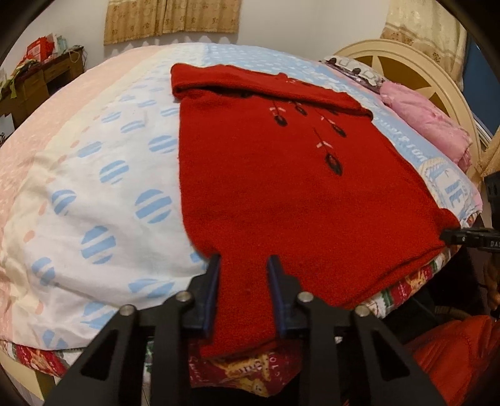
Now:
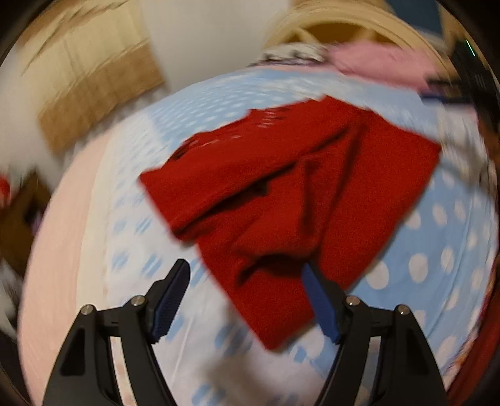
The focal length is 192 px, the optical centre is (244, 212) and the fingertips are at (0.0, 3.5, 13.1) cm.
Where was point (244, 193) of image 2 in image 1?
[232, 91]
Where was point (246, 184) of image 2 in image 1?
[237, 85]
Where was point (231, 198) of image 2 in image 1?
[222, 88]
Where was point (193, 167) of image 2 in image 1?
[213, 70]
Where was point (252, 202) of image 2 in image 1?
[235, 98]
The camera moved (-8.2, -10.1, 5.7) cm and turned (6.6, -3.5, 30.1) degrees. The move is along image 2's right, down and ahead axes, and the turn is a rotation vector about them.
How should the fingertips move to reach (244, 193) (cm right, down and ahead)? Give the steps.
Same point in image 1: (232, 91)
Lens distortion: too large to triangulate
Estimated depth ≈ 20.2 cm
Right of the camera = (x − centre x) × depth / focal length = (244 − 244) × 20.2 / 192 = 0.0 cm
Down from the camera = (y − centre y) × depth / focal length = (193 − 212) × 20.2 / 192 = -2.0 cm
Offset = (right, down, depth) − fingertips = (0.0, -2.0, 20.2) − (0.0, 3.5, 13.1) = (0.0, -5.5, 7.1) cm
Would the fingertips close on that exact spot? no
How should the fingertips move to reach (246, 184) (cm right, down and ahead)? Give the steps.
Same point in image 1: (237, 85)
Lens distortion: too large to triangulate
Estimated depth ≈ 19.6 cm
Right of the camera = (x − centre x) × depth / focal length = (246 − 244) × 19.6 / 192 = 0.2 cm
Down from the camera = (y − centre y) × depth / focal length = (184 − 212) × 19.6 / 192 = -2.9 cm
Offset = (right, down, depth) − fingertips = (0.2, -2.9, 19.6) − (0.0, 3.5, 13.1) = (0.2, -6.4, 6.5) cm
Would the fingertips close on that exact spot? no
